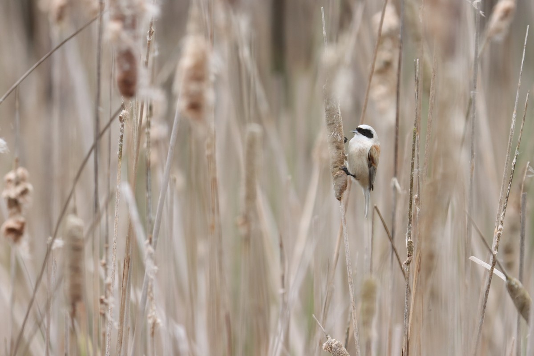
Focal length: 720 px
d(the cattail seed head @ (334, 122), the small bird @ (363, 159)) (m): 0.143
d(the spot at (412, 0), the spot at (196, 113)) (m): 0.318
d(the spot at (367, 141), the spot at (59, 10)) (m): 0.475
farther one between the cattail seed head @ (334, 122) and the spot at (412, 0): spot at (412, 0)
